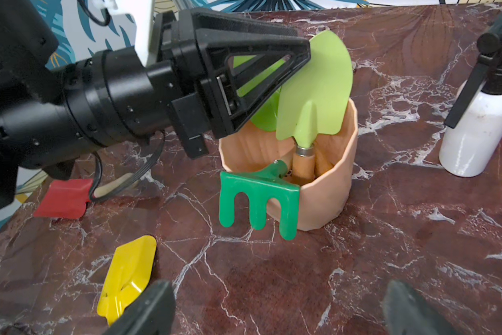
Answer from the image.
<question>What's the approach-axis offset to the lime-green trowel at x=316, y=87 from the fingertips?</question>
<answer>0.18 m</answer>
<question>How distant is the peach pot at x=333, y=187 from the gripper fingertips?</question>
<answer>0.15 m</answer>
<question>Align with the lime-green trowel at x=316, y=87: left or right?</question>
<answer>right</answer>
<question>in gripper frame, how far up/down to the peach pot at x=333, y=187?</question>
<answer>0.05 m down</answer>
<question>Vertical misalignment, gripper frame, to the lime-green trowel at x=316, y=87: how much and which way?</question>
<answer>0.02 m up</answer>
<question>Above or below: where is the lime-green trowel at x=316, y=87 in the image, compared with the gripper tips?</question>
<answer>above</answer>
